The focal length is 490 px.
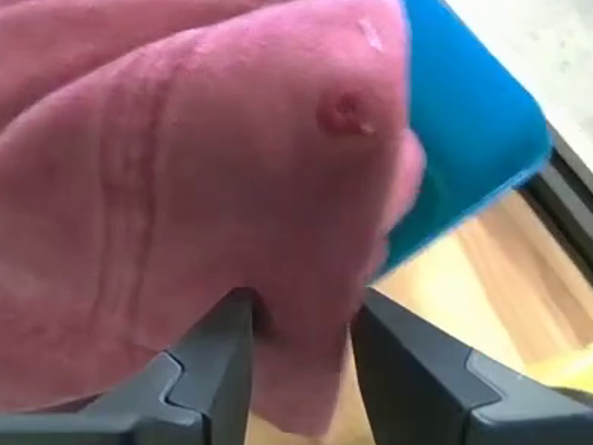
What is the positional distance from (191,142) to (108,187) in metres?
0.03

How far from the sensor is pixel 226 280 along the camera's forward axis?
0.360ft

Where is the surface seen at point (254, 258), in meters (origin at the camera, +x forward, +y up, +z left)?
(0.105, -0.008, 0.009)

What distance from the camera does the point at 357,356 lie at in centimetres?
10.0

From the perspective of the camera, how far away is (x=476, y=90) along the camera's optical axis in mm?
170

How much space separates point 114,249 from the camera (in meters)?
0.12

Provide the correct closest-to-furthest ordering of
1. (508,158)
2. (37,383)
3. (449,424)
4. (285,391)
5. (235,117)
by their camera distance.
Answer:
(449,424) < (235,117) < (285,391) < (37,383) < (508,158)

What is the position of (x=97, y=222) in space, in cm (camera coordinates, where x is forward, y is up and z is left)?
(11.2, 0.0, 4.6)

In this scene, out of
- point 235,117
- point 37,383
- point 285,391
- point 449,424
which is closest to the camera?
point 449,424

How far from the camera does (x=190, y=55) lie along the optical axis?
0.09m

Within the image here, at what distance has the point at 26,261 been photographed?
12.5 centimetres

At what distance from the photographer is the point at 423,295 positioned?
19.8 cm

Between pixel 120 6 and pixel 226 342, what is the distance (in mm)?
89

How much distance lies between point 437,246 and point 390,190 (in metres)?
0.12

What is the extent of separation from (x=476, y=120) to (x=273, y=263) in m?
0.10

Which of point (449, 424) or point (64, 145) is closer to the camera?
point (449, 424)

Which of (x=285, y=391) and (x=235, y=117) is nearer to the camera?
(x=235, y=117)

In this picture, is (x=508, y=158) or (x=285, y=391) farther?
(x=508, y=158)

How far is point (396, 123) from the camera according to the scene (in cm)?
8.4

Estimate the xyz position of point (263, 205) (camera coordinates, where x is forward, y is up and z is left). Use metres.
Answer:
(0.097, 0.003, 0.007)

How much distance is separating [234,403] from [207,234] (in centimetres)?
4.1

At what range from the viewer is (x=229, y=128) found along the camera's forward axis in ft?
0.30
